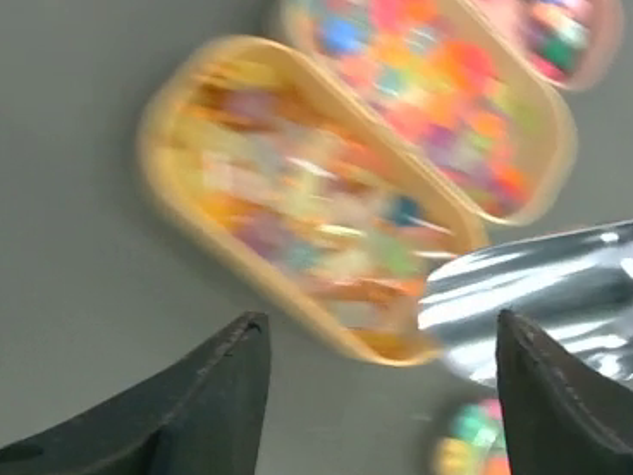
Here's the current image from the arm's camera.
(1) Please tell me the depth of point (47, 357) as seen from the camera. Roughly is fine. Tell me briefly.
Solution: In camera coordinates, point (47, 357) has a depth of 33 cm.
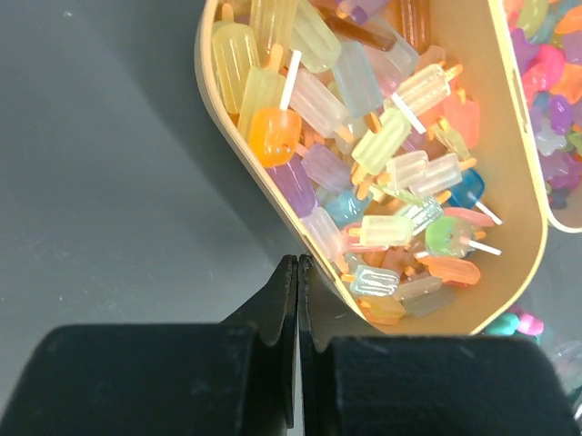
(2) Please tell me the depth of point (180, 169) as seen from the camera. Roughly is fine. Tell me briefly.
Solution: In camera coordinates, point (180, 169) has a depth of 15 cm.
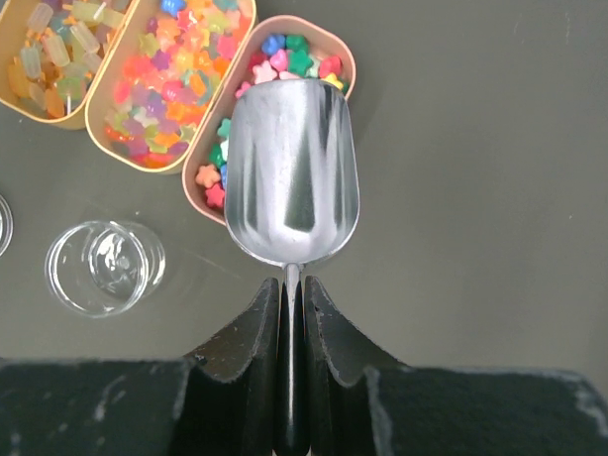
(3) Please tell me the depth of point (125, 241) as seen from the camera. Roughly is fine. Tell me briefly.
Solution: In camera coordinates, point (125, 241) has a depth of 38 cm.
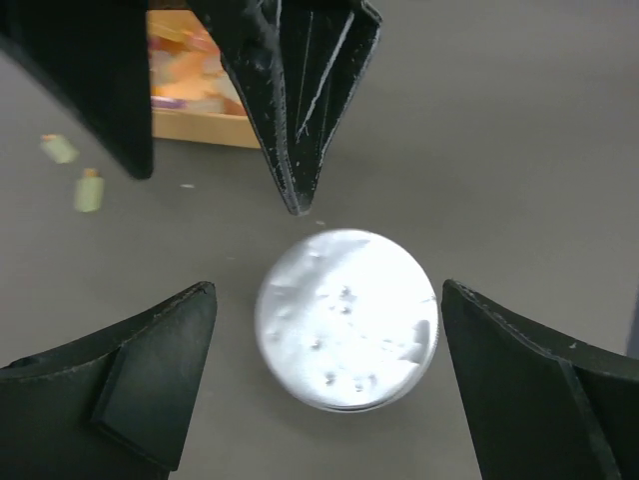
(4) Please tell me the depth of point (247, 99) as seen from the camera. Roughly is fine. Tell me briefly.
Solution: In camera coordinates, point (247, 99) has a depth of 12 cm.
